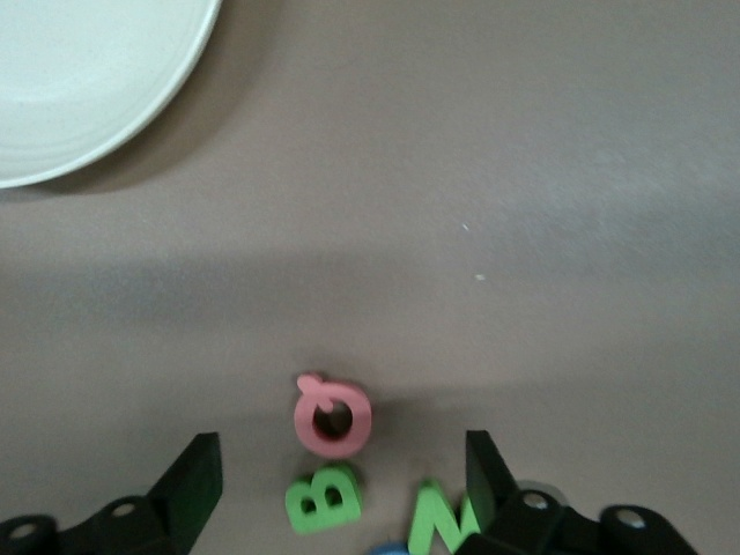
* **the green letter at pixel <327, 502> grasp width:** 3 centimeters
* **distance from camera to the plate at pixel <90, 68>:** 19 centimeters
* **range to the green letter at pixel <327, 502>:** 19 centimeters
